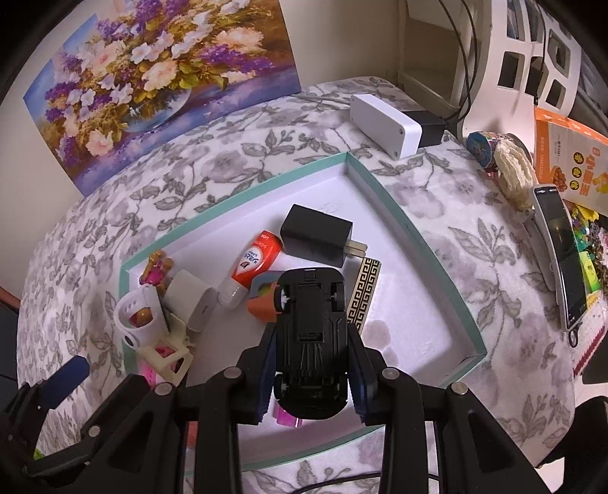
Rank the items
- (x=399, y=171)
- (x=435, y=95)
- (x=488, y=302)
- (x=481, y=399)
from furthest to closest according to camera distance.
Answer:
1. (x=435, y=95)
2. (x=399, y=171)
3. (x=488, y=302)
4. (x=481, y=399)

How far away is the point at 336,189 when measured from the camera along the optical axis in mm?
240

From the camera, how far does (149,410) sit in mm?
54

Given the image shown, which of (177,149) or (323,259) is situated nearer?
(323,259)

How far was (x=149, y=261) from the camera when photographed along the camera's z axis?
0.191 m

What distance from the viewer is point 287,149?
0.285m

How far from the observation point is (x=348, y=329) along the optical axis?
11.0 cm

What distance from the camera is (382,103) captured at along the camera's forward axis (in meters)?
0.239

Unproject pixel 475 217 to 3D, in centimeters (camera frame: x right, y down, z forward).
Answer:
(18.5, -5.5, 20.7)

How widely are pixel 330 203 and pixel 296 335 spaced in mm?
164

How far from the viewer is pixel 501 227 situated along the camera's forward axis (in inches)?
7.80

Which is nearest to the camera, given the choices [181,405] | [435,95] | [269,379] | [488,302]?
[181,405]

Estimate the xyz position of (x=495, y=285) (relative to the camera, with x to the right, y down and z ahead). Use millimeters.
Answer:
(182, 17, 174)

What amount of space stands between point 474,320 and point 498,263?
94 millimetres

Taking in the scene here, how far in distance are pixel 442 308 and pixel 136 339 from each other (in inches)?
9.62

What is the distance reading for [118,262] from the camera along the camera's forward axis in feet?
0.838

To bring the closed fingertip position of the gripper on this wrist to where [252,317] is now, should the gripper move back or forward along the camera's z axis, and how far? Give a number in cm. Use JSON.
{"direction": "forward", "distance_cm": 6.6}

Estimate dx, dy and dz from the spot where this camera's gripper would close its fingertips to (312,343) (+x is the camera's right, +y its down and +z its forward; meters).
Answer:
(0.001, -0.002, -0.028)

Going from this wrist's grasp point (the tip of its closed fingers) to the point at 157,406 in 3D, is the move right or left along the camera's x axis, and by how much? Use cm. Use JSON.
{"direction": "left", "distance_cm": 5.2}

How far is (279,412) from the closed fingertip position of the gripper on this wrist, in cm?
7.9

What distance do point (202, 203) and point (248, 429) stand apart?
0.842 ft

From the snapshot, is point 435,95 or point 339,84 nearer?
point 435,95

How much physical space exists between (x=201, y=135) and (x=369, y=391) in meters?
0.448

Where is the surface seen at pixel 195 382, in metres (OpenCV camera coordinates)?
(-0.102, 0.104, 0.176)

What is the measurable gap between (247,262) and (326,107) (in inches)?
11.88

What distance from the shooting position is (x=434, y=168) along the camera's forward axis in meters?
0.242

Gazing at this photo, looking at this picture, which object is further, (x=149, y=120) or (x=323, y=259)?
(x=149, y=120)
